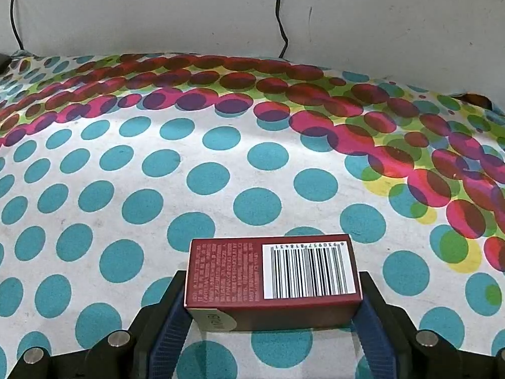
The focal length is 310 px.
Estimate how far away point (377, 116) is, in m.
0.215
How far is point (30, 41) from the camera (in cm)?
30.3
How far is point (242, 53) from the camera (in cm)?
28.1
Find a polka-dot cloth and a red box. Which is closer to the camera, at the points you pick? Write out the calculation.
Polka-dot cloth: pixel (117, 159), depth ≈ 18.4 cm
Red box: pixel (285, 282), depth ≈ 10.3 cm
Compare the depths: 10.3 < 18.4
Closer: red box
